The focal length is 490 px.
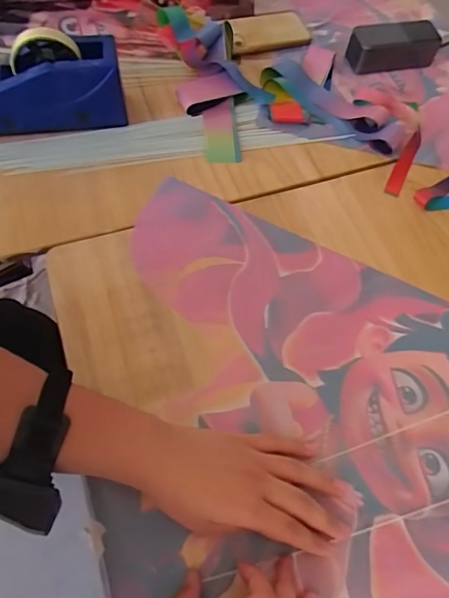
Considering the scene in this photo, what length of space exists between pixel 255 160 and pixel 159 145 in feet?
0.423

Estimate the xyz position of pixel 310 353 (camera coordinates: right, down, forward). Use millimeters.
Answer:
(91, 57, 530)

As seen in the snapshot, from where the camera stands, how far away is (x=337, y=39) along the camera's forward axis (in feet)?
2.488

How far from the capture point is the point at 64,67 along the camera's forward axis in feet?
1.827

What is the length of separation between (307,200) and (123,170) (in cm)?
23.8

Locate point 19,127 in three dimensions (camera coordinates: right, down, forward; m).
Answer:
(-0.260, -0.218, 0.613)

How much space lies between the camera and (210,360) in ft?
1.713

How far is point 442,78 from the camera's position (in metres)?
0.729

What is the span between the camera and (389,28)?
712mm

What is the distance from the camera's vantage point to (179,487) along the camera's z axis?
414mm

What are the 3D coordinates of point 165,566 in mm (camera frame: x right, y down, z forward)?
(-50, 226, 438)

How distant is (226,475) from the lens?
42.5 cm

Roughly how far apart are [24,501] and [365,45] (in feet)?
2.330

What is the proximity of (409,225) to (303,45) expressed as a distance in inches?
13.70

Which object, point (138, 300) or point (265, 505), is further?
point (138, 300)

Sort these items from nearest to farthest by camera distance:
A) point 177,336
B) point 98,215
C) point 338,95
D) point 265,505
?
point 265,505, point 177,336, point 98,215, point 338,95

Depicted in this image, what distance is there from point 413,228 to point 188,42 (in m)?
0.421

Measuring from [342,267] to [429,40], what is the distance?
1.295 ft

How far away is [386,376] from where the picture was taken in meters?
0.527

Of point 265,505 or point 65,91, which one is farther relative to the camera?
point 65,91

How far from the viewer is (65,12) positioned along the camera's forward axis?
700 millimetres

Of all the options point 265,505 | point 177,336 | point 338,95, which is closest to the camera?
point 265,505

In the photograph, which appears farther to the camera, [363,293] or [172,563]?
[363,293]
